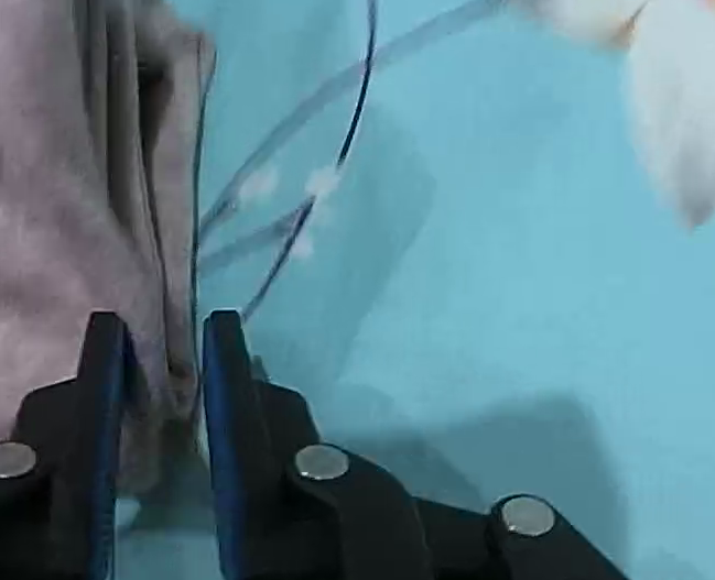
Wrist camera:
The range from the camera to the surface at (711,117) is 117 mm.
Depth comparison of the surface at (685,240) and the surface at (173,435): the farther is the surface at (173,435).
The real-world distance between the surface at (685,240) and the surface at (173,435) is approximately 111 mm.
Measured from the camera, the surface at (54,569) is 65 mm away.
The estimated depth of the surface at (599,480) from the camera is 115 mm.
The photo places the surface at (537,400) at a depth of 121 mm.
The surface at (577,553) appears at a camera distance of 74 mm.
